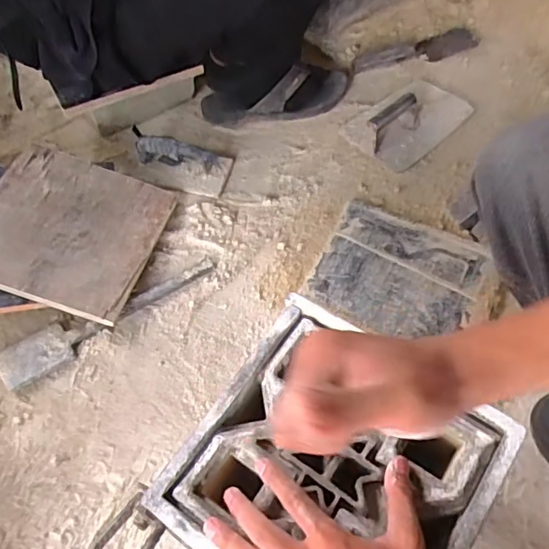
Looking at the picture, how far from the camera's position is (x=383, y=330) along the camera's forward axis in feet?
2.443

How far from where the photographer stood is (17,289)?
72.4cm

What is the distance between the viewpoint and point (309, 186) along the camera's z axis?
896 mm

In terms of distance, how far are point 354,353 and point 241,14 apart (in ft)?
1.889

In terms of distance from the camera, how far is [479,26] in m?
1.108

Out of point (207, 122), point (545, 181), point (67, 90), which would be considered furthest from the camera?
point (207, 122)

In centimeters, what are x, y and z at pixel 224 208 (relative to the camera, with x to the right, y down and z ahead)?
(-8.1, -10.7, 87.5)

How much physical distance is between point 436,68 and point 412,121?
0.546ft

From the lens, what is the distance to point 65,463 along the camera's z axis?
2.207 feet

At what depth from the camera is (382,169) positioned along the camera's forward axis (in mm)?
906

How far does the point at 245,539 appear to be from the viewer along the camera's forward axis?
0.405 metres

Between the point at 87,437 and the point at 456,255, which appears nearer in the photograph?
the point at 87,437

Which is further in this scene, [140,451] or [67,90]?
[67,90]

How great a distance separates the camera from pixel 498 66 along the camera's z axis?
1038 millimetres

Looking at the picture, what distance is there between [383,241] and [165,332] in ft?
1.147

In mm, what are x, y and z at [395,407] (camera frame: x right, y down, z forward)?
(53, 58, 234)

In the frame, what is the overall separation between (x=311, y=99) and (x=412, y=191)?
0.837 feet

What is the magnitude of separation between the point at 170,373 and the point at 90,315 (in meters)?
0.135

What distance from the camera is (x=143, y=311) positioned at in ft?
2.554

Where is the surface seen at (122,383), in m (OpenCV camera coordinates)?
(-0.204, 0.146, 0.722)

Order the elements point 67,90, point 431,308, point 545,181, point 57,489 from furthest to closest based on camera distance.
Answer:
point 67,90 > point 431,308 > point 57,489 > point 545,181

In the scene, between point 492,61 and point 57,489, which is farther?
point 492,61

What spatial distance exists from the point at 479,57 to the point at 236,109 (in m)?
0.491
